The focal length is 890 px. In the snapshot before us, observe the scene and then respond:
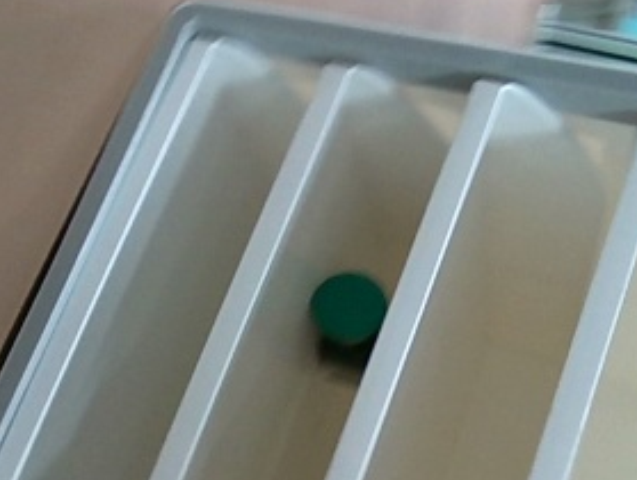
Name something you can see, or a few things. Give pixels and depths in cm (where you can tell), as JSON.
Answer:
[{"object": "green button", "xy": [350, 309], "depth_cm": 44.9}, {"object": "drawer fronts", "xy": [416, 451]}]

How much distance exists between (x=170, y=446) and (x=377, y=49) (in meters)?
0.188

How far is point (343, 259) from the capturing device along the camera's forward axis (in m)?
0.465

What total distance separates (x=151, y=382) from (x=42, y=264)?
0.085 meters

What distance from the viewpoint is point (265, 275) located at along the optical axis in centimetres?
36.1

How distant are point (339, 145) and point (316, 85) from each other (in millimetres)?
32

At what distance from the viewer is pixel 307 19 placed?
1.310ft

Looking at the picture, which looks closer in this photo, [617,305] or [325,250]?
[617,305]

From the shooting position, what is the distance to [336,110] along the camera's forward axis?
394 mm

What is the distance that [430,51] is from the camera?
0.384 m

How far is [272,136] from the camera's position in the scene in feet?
1.500

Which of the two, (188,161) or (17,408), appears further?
(188,161)

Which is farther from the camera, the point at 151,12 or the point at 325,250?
the point at 325,250

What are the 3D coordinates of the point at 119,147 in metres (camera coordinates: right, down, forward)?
(-0.088, -0.040, 0.392)

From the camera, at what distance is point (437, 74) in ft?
1.272

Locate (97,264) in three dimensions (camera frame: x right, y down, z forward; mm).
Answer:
(-95, 10, 374)

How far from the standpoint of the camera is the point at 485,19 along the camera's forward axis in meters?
1.110

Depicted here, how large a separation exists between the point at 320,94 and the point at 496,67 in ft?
0.241
